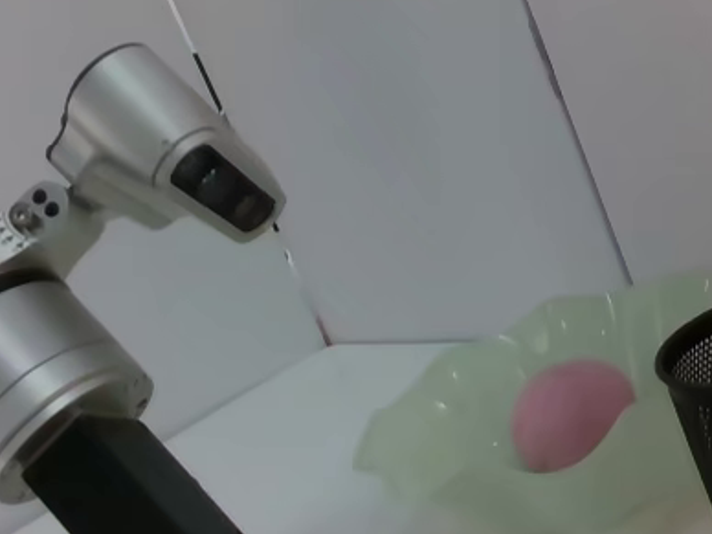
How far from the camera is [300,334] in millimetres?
1008

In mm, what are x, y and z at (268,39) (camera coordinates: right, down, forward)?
(-66, -174, 868)

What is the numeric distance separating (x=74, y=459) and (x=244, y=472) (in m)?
0.396

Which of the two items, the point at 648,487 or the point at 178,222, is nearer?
the point at 648,487

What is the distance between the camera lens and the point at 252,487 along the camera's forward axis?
74.6 cm

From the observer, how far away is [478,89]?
0.706 meters

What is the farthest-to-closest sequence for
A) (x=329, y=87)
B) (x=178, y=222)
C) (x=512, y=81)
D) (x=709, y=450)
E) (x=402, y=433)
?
(x=178, y=222), (x=329, y=87), (x=512, y=81), (x=402, y=433), (x=709, y=450)

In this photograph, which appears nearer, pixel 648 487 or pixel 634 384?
pixel 648 487

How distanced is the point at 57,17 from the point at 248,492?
0.417 meters

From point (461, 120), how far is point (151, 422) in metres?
0.391

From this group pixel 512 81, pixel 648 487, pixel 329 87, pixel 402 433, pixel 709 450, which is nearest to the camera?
pixel 709 450

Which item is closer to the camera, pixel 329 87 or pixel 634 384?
pixel 634 384

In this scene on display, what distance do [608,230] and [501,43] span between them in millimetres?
131

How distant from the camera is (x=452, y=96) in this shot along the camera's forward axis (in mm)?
730

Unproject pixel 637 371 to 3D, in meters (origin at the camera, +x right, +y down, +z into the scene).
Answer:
(0.151, 0.056, 0.586)

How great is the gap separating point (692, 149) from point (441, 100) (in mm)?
200

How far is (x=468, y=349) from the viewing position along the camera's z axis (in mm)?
630

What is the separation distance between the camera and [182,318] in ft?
3.135

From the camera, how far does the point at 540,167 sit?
0.692m

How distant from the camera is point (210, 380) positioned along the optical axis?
967mm

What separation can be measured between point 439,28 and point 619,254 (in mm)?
184

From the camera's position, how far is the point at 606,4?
23.39 inches

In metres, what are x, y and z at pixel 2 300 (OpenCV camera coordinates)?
(-0.124, 0.012, 0.408)
